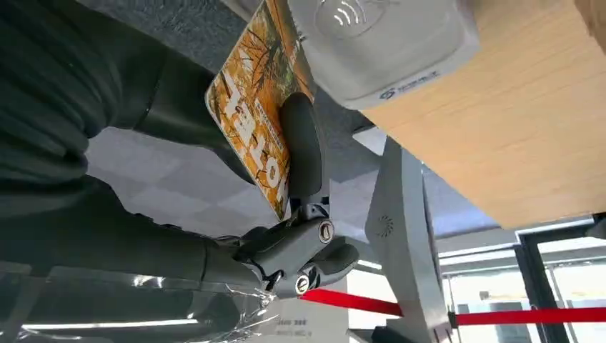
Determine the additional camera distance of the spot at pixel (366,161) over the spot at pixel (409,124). ~156.4 cm.
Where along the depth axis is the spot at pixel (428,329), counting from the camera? ~101.9 cm.
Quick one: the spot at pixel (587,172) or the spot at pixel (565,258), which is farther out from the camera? The spot at pixel (565,258).
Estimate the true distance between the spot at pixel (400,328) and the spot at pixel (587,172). ~92.1 cm.
